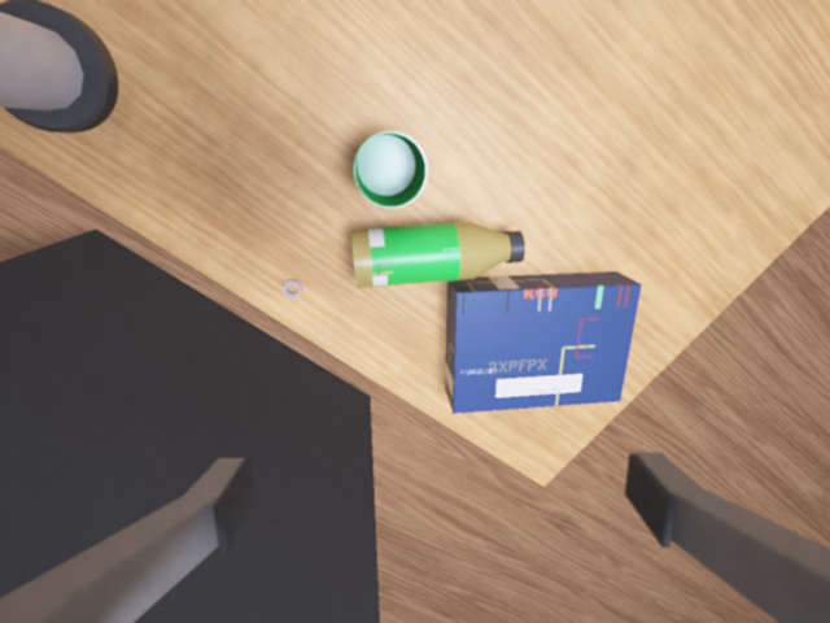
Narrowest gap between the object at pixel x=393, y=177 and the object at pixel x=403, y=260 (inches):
0.9
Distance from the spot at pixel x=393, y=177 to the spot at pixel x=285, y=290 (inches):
5.8
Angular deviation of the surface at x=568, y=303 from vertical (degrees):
90
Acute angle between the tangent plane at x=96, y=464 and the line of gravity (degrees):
0
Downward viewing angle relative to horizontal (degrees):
68
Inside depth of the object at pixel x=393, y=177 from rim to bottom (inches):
2.7
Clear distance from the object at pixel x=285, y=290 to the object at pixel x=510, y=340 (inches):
5.7
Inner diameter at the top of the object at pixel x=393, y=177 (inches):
2.1
